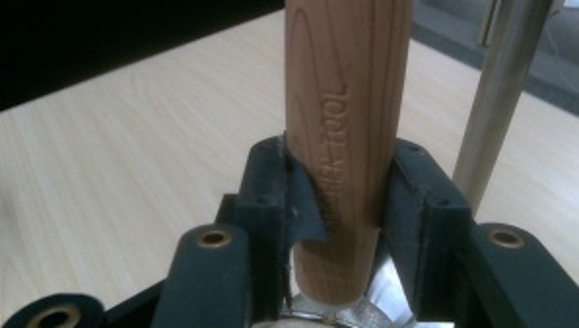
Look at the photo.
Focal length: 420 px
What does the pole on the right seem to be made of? It seems to be made of metal.
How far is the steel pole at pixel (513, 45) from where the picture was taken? 17.0 cm
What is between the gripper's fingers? A brown handle with raised lettering is between the gripper's fingers.
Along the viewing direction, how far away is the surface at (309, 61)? 7.7 cm
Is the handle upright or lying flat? Upright
